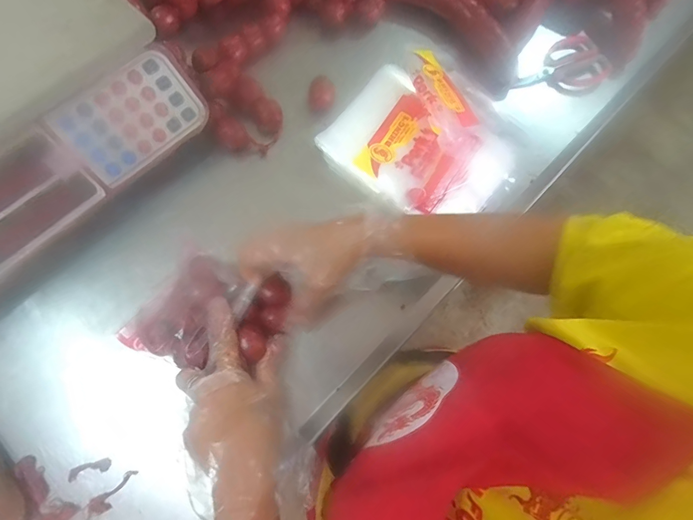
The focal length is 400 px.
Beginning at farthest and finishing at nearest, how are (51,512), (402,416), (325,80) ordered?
(325,80)
(51,512)
(402,416)

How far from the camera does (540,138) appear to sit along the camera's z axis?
0.638m

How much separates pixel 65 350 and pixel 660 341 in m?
0.501

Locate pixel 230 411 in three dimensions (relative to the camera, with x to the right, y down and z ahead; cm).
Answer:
(-9.8, 12.8, 33.9)

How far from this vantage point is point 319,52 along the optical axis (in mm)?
556

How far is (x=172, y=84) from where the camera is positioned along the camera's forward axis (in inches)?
16.36

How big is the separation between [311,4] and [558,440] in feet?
1.884

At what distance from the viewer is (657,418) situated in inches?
7.03

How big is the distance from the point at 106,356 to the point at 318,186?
0.294 metres

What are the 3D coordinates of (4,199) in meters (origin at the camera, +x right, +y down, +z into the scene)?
(-0.323, -0.057, 0.378)

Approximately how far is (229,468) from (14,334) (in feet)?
0.891

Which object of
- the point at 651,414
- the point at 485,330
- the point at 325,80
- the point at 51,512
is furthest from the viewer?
the point at 485,330

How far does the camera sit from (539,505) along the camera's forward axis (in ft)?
0.614

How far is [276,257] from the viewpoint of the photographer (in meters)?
0.367

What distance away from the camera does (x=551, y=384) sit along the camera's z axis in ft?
0.718

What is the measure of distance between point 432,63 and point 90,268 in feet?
1.530

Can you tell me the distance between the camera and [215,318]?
14.43 inches

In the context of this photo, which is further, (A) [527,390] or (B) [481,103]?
(B) [481,103]

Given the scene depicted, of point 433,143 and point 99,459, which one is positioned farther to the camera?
point 433,143

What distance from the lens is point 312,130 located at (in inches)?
19.59

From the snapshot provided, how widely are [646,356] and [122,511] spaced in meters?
0.439

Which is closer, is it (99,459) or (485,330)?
(99,459)

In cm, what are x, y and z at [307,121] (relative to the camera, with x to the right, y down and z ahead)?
(-4.9, -17.1, 49.8)
